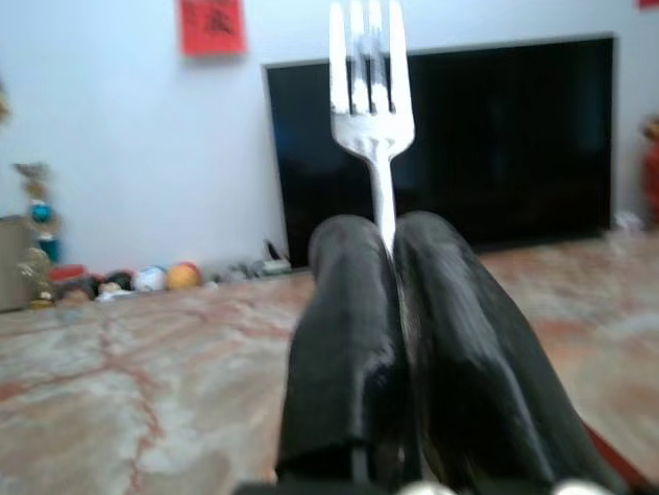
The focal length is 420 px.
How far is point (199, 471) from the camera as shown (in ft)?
1.078

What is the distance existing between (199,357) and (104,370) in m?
0.121

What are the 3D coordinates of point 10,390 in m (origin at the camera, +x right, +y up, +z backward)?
(-0.388, -0.173, -0.507)

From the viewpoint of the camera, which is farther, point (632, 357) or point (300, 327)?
point (632, 357)

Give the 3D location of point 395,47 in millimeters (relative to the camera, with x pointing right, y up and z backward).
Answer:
(20, 60, -125)

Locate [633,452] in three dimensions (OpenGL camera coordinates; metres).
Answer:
(0.219, -0.148, -0.302)

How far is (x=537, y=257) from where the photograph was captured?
827mm

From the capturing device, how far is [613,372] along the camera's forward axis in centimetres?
40.3

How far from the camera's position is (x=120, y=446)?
0.371 metres

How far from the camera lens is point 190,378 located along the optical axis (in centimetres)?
48.1

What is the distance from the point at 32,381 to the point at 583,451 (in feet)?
2.064

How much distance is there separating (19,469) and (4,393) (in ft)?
0.622

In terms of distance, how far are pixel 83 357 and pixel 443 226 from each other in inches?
24.80

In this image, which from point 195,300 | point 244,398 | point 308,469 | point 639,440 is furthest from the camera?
point 195,300

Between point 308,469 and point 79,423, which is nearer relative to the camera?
point 308,469

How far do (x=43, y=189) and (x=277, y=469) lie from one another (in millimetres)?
1616

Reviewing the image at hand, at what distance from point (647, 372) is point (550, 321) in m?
0.132

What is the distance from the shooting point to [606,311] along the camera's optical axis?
533 millimetres

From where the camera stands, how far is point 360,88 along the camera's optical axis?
12.1cm

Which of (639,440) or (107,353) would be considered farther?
(107,353)

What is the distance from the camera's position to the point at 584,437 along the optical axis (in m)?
0.073

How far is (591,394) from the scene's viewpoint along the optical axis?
0.372m

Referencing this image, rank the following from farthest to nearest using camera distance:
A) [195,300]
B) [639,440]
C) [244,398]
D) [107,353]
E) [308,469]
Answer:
[195,300], [107,353], [244,398], [639,440], [308,469]
